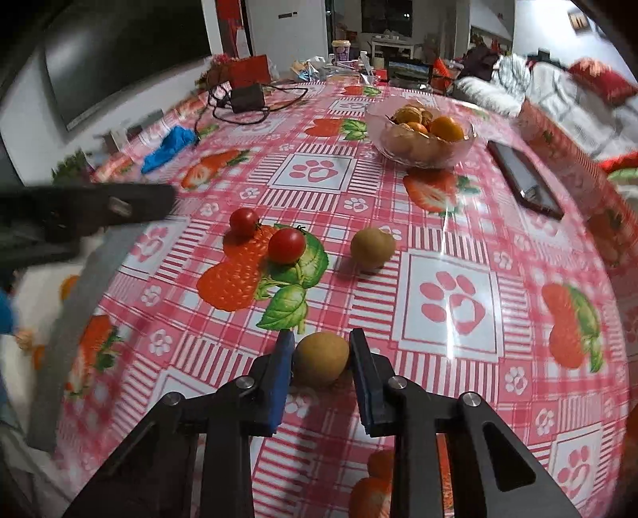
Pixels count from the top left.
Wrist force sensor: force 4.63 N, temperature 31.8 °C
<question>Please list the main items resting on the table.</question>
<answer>Small tomatoes, round brown fruits, a bowl of fruit, a phone, a cable and a crumpled cloth</answer>
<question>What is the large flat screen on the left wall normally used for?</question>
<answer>It is normally used for watching video programmes.</answer>
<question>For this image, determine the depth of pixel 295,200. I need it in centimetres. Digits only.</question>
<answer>20.0</answer>
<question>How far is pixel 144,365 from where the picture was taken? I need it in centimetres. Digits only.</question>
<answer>12.1</answer>
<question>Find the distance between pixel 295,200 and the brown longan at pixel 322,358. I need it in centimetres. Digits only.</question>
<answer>14.0</answer>
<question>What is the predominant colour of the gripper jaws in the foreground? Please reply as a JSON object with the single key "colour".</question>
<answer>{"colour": "black"}</answer>
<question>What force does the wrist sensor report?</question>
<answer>4.63 N</answer>
